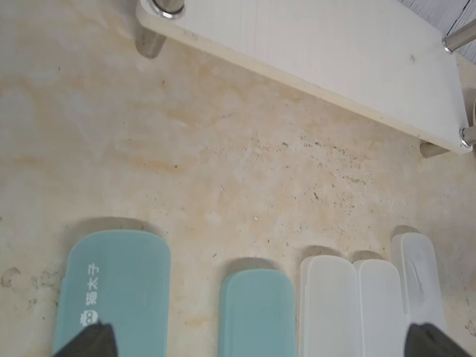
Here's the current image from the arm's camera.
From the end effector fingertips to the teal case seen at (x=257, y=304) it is 204 millimetres.
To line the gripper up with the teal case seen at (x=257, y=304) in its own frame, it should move 5 millimetres to the right and 153 millimetres down.
